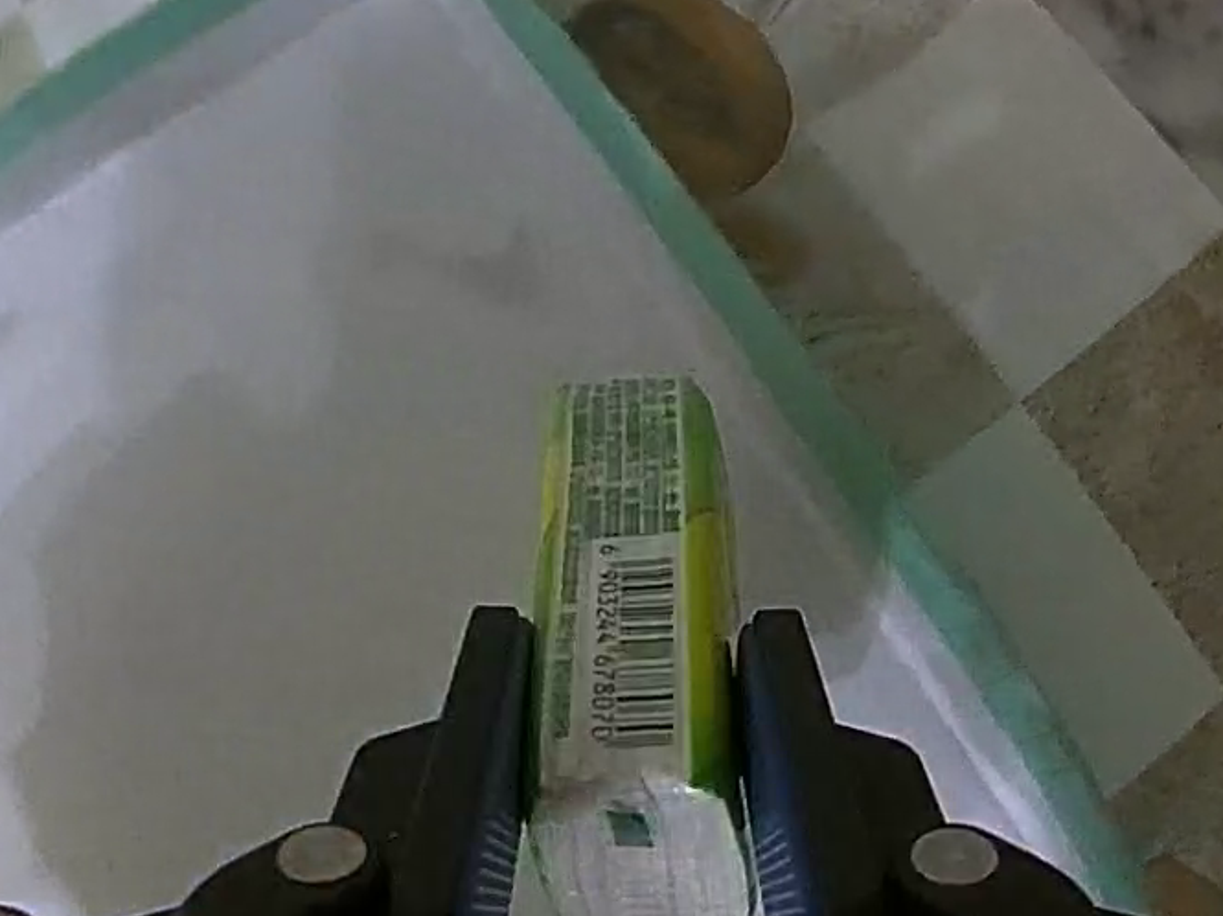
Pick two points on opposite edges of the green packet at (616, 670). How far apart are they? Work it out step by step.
True size ~ 2.0 cm
Edge pixels: (533, 676), (729, 664)
Size in the image = sqrt((729 - 533)**2 + (676 - 664)**2) = 196 px
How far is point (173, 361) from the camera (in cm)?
20.0
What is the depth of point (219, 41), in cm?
21.5
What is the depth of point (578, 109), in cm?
19.4
